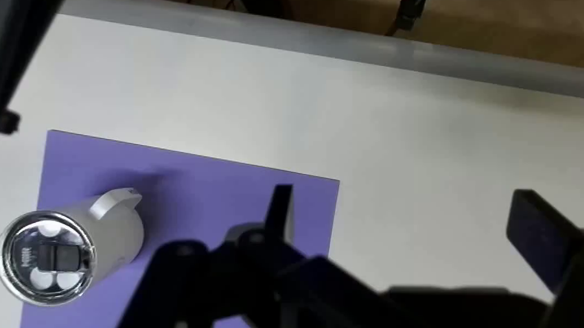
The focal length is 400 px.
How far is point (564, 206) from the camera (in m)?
0.456
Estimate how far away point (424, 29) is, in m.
1.288
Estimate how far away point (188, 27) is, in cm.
43.9
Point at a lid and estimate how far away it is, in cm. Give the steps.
Pixel: (47, 249)
Edges: (47, 211), (47, 304)
Apparent span = 304 - 211 = 93 px
True span: about 8.4 cm
Distance from the camera = focal length * true span / apparent span = 400 * 8.4 / 93 = 36.1 cm
